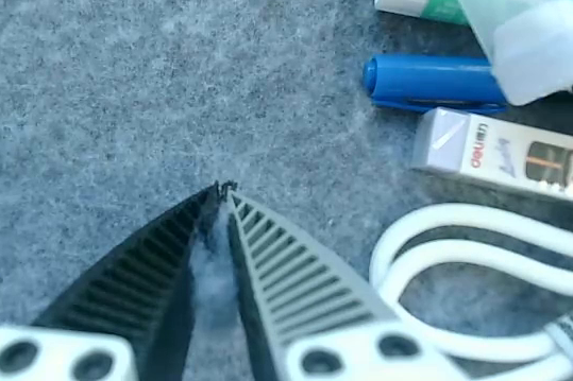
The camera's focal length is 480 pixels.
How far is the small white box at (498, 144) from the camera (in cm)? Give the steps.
Real span ≈ 1.6 cm
Endpoints: (490, 184), (504, 121)
Apparent span = √((504 − 490)² + (184 − 121)²) = 65 px
Distance = focal length × real span / apparent span = 480 × 1.6 / 65 = 11.8 cm
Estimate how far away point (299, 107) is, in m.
0.137
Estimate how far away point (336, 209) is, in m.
0.133
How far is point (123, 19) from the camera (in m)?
0.143
